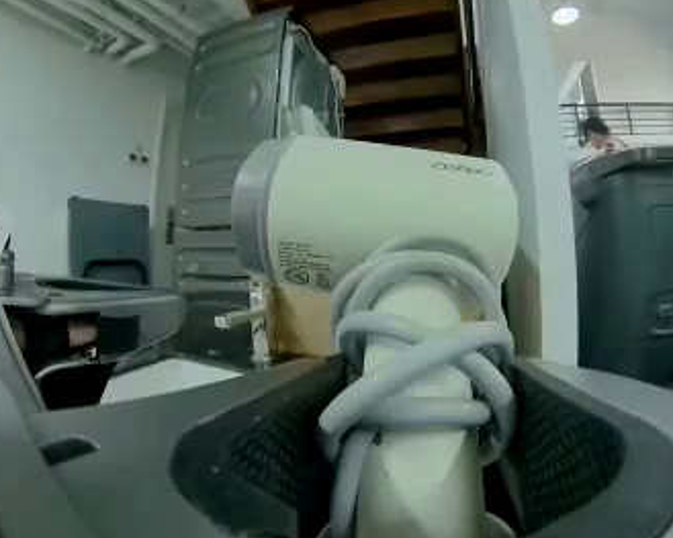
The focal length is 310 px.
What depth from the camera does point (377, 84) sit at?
190.3 cm

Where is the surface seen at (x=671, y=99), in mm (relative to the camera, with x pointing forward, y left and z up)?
(2848, -5863, 2889)

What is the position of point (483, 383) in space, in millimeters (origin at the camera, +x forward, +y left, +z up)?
(77, -38, -33)

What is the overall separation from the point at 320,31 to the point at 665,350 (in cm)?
227.0

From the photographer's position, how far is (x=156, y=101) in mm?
2467

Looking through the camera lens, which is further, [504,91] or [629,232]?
[504,91]

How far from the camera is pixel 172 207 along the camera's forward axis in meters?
2.775

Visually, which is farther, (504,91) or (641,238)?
(504,91)

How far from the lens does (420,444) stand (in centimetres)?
7.8

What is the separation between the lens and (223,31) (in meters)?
1.088

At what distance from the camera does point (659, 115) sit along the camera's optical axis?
323.2 centimetres

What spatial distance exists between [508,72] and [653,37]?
590.8 cm

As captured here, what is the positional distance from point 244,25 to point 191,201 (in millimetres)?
729

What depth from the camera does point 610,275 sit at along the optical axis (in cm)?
68.6

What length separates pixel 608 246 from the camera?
2.245ft

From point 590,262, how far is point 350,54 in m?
1.863

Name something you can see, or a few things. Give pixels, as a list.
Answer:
- dryer (377,228)

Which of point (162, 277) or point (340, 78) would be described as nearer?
point (340, 78)
